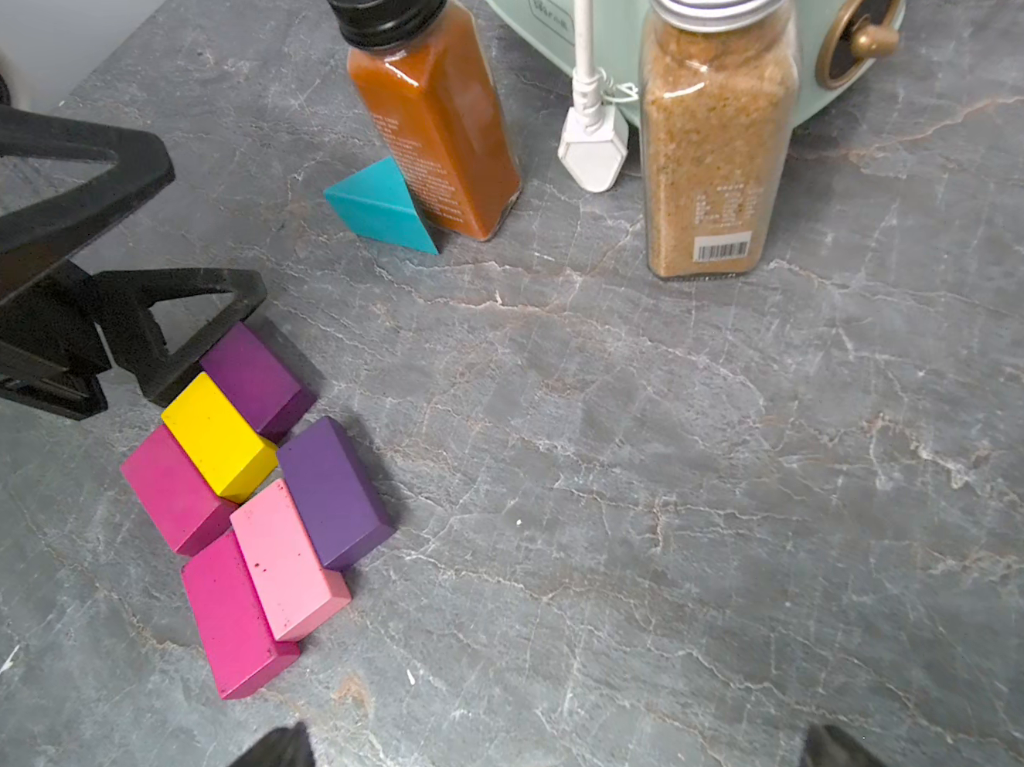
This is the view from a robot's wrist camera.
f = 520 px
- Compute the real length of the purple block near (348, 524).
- 6.3 centimeters
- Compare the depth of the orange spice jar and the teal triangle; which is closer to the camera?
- The orange spice jar
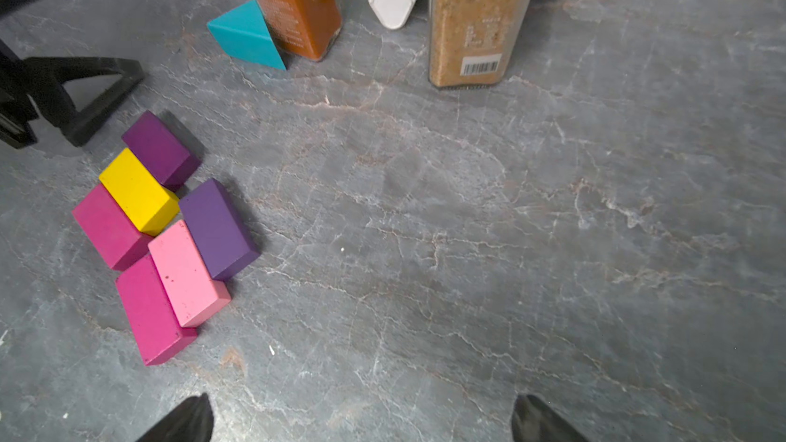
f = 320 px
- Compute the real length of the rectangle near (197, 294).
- 6.4 centimeters
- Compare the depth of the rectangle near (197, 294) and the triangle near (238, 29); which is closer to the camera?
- The rectangle
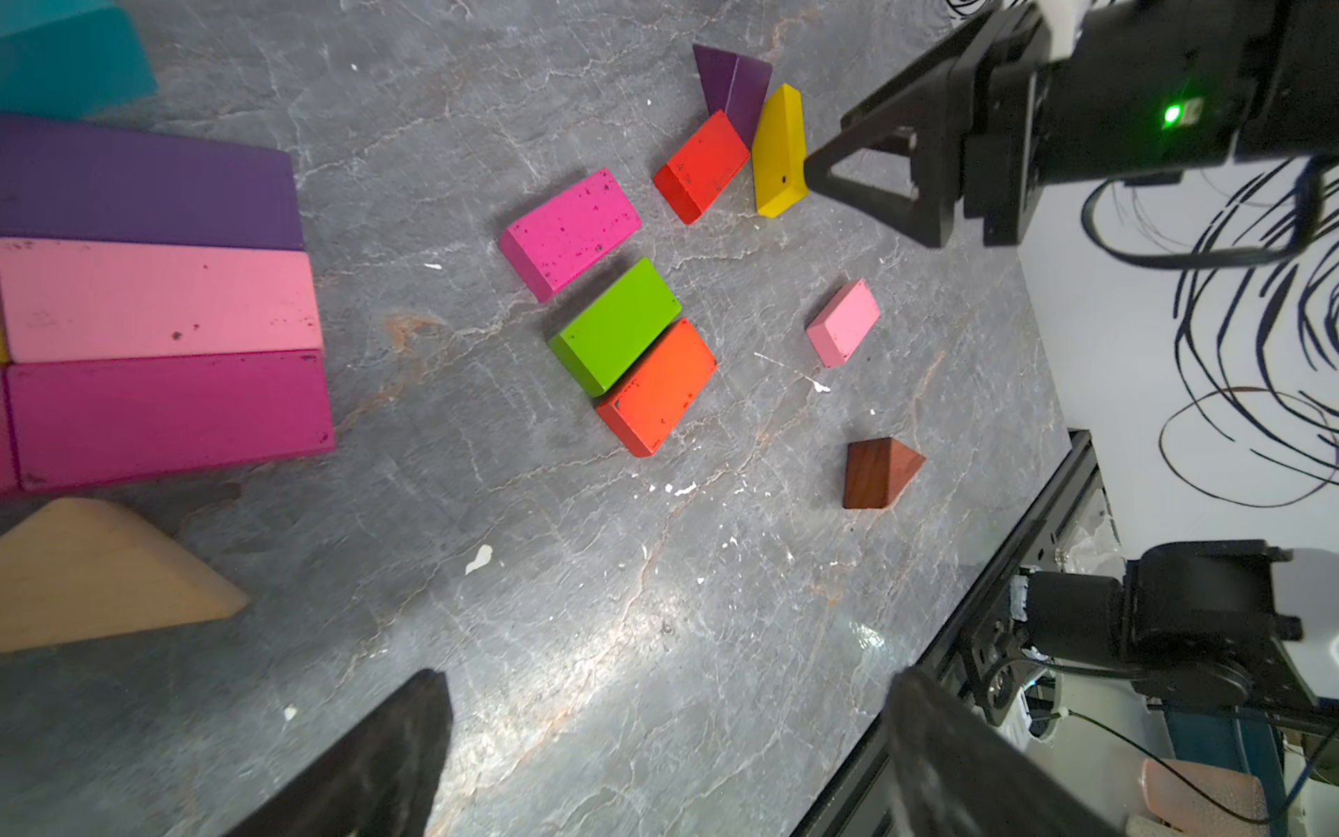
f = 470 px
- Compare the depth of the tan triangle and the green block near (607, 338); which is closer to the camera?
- The tan triangle
